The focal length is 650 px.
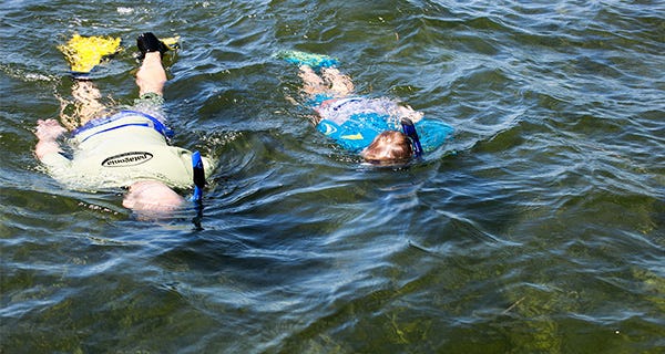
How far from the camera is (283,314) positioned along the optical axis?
3703 millimetres

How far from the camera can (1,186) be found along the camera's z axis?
17.0ft

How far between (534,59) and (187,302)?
590 cm

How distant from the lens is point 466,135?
634cm

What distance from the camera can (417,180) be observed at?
215 inches

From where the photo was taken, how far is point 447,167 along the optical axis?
18.7ft

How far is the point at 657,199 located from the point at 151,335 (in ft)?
13.0

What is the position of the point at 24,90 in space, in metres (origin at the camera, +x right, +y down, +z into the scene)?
(-3.41, -0.96, 7.16)

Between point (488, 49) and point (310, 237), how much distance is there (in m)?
4.76

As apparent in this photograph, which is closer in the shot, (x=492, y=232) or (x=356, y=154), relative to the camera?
(x=492, y=232)

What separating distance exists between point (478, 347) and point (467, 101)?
4097 millimetres

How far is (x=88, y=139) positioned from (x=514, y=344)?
4110 millimetres

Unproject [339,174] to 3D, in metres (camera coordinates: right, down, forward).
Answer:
(0.06, -0.02, 5.63)

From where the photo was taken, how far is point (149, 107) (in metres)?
6.70

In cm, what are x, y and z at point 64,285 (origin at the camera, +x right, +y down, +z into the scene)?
(-161, 66, 389)

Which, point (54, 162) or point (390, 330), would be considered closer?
point (390, 330)

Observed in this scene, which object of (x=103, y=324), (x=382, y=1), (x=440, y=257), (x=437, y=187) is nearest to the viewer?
(x=103, y=324)

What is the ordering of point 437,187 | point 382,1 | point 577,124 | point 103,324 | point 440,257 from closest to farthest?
point 103,324, point 440,257, point 437,187, point 577,124, point 382,1

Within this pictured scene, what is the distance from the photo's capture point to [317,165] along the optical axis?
5828 millimetres

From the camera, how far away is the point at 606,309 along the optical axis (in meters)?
3.84

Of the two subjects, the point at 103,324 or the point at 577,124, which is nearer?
the point at 103,324

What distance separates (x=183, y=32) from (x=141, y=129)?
145 inches

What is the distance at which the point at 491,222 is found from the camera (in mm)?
4789
